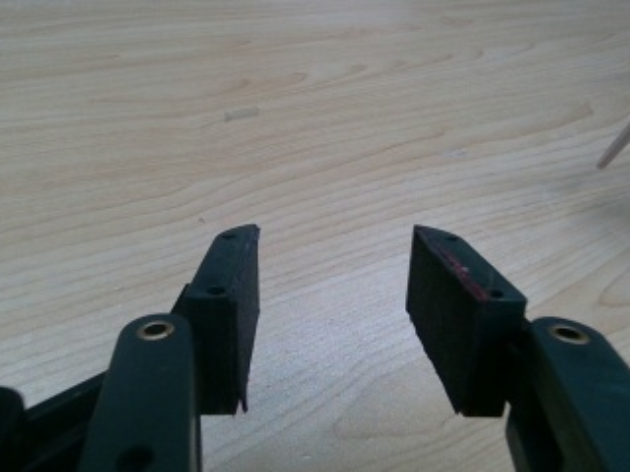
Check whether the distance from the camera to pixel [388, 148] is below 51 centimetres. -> yes
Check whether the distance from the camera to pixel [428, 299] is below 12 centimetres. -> yes
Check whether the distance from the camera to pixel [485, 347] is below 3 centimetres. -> no
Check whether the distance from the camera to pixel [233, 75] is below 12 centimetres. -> no
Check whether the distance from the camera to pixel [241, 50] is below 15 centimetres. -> no
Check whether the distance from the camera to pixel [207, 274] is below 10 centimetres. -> yes
